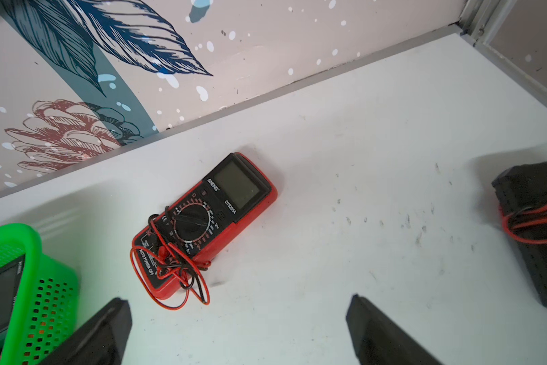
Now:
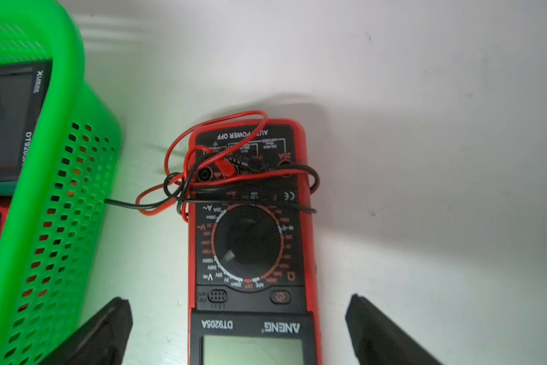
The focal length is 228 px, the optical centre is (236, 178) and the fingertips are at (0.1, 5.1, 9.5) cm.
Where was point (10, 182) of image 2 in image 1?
[4, 331]
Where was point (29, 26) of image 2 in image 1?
[12, 242]
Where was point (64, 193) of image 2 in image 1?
[38, 323]
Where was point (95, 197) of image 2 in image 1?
[62, 324]
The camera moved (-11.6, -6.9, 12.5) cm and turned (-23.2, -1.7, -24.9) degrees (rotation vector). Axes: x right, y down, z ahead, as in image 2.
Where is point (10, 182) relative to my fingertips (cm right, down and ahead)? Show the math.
Same point in image 1: (4, 331)
Lens distortion: small, but non-square pixels can throw off triangulation
Depth ≈ 13.7 cm
Right of the camera = (x − centre x) × depth / focal length = (10 − 236) × 13.7 / 228 = -13.6 cm
Down from the camera = (y − centre y) × depth / focal length = (182 − 178) × 13.7 / 228 = 0.2 cm
From the fingertips = (right, down, depth) − fingertips = (-13.6, 0.2, 13.7) − (0.1, 5.1, 9.5) = (-13.7, -4.9, 4.2) cm
Between the fingers? no
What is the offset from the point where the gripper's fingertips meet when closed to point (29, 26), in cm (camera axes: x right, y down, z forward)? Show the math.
Same point in image 1: (12, 242)
Lens distortion: small, but non-square pixels can throw off triangulation
Depth ≈ 14.9 cm
Right of the camera ≈ -13.7 cm
Down from the camera ≈ -9.3 cm
From the fingertips = (right, down, depth) − fingertips = (-13.7, -9.3, 14.9) − (0.1, 5.1, 9.5) = (-13.8, -14.4, 5.4) cm
Between the fingers? no
